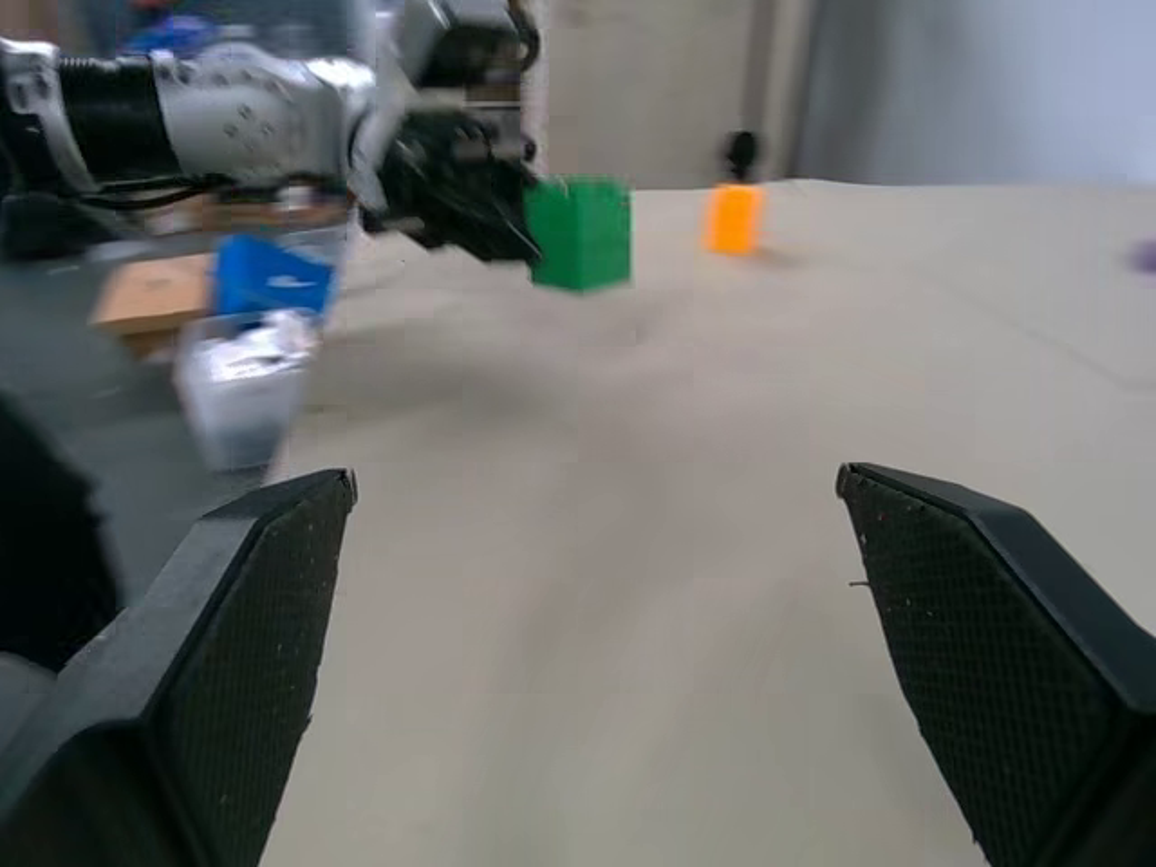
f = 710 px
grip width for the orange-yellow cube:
0.036 m.
